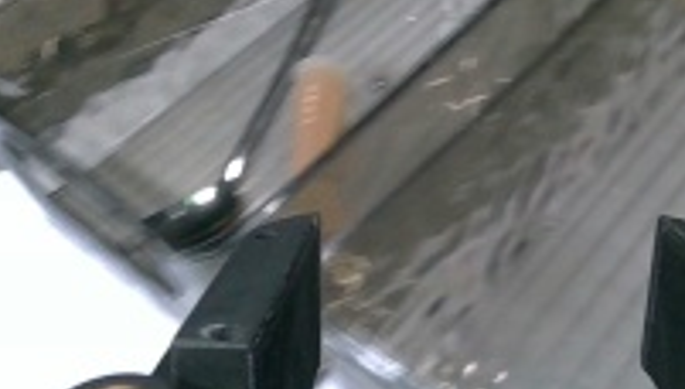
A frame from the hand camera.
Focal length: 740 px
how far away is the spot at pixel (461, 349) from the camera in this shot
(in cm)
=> 22.3 cm
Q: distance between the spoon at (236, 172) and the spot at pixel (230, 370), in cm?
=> 23.1 cm
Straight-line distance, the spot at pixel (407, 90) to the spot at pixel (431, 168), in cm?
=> 3.0 cm
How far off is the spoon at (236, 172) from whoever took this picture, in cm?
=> 29.8 cm
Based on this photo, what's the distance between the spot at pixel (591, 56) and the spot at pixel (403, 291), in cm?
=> 9.1 cm
